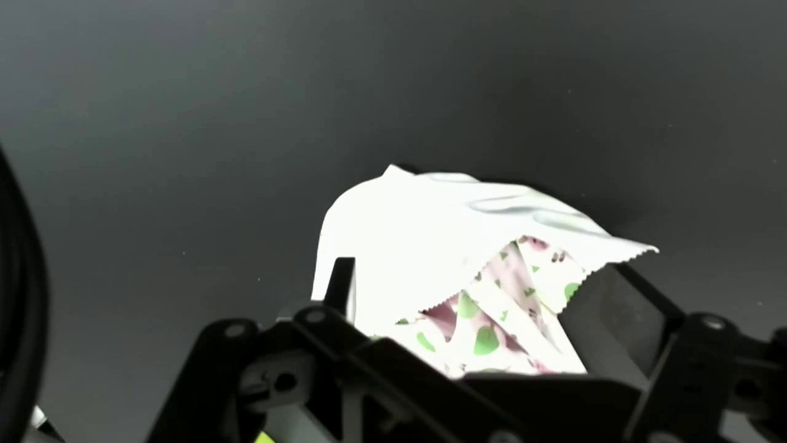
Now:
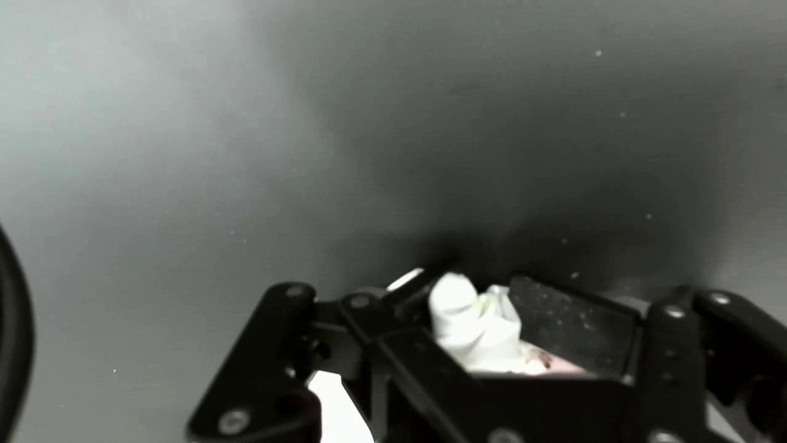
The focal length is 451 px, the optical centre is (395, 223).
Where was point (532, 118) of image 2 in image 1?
[525, 123]
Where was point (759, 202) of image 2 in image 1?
[647, 198]
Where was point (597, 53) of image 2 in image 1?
[570, 92]
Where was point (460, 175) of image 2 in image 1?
[474, 150]
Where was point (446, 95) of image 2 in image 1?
[476, 99]
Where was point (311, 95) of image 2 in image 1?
[389, 82]
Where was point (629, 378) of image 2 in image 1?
on the gripper
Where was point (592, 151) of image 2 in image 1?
[557, 150]
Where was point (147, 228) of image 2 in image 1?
[244, 150]
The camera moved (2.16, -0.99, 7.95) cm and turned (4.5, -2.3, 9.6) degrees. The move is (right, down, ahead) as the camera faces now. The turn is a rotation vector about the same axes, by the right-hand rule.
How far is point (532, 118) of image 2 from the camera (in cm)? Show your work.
Match in image 1: (525, 123)
Lens distortion: small
Without the rotation = (525, 123) rotated by (-4.5, 2.3, -9.6) degrees = (527, 137)
Shift in y = 137 − 118 = 19 px
Pixels from centre = 137 − 223 = -86 px
Depth = (focal length × move down − pixels from centre × move ahead) ÷ shift = (451 × (-0.99) − (-86) × 7.95) ÷ 19 = (-446.49 − (-683.7)) ÷ 19 = 237.21 ÷ 19 = 12.5 cm
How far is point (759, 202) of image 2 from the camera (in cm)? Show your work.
Match in image 1: (647, 198)
Lens distortion: small
Without the rotation = (647, 198) rotated by (-4.5, 2.3, -9.6) degrees = (665, 189)
Shift in x = 665 − 759 = -94 px
Pixels from centre = 665 − 395 = 270 px
Depth = (focal length × move right − pixels from centre × move ahead) ÷ shift = (451 × 2.16 − 270 × 7.95) ÷ (-94) = (974.16 − 2146.5) ÷ (-94) = -1172.34 ÷ (-94) = 12.5 cm
